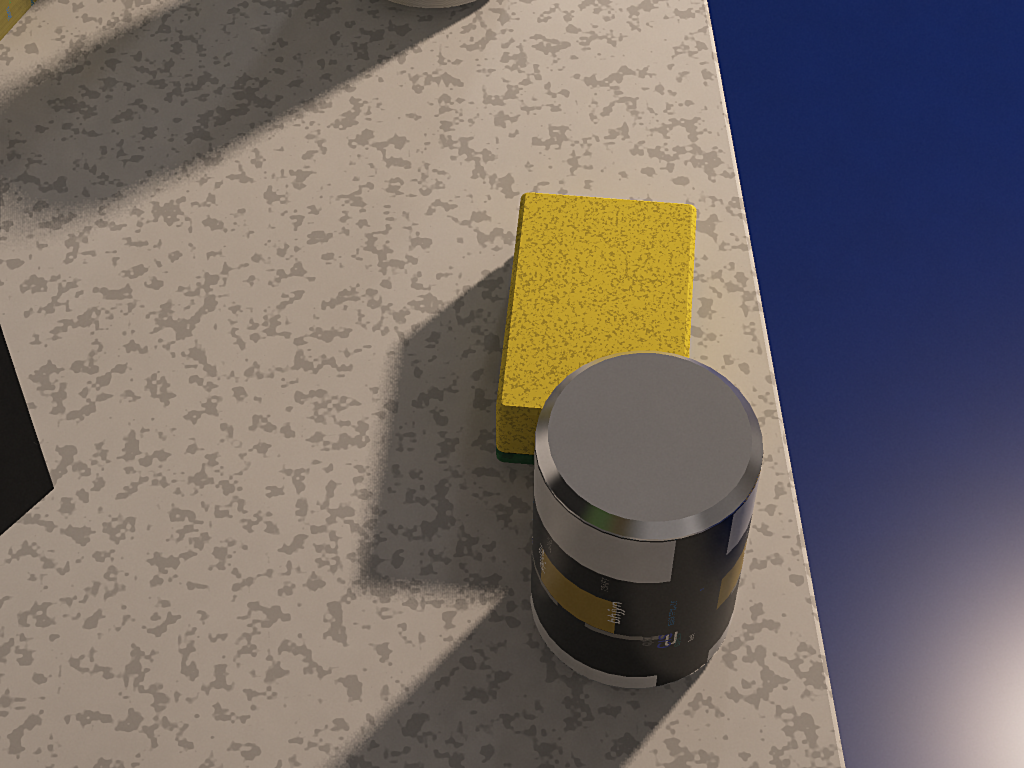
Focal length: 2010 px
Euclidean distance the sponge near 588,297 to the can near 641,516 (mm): 163
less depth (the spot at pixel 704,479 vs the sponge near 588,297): spot at pixel 704,479
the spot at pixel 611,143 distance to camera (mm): 871
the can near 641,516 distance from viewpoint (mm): 631
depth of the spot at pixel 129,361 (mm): 801
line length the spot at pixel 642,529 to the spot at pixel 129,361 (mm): 264
